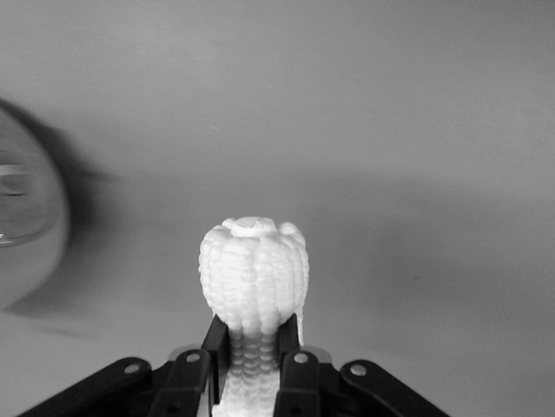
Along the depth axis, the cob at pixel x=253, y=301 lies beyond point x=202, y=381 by 3.0 centimetres.
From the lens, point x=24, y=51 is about 34.9 centimetres away.
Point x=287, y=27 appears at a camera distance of 32.3 centimetres.
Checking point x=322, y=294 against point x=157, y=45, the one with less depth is point x=157, y=45.
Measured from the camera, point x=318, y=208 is 37.0 centimetres away.
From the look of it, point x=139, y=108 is 35.6 centimetres from the camera.
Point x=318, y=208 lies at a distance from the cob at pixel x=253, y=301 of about 24.4 centimetres.
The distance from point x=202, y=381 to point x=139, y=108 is 32.2 centimetres.
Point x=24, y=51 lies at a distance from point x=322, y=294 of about 41.3 centimetres.
